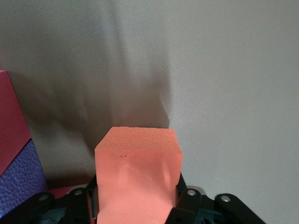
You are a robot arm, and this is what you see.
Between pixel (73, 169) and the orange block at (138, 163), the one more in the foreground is the orange block at (138, 163).
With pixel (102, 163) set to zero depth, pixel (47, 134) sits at 1.6 inches.
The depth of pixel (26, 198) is 5.6 inches.
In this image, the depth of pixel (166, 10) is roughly 5.5 inches.
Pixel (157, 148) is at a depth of 4.9 inches.
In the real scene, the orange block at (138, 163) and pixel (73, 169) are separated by 3.7 inches, point to point.
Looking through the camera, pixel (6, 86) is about 5.3 inches away.
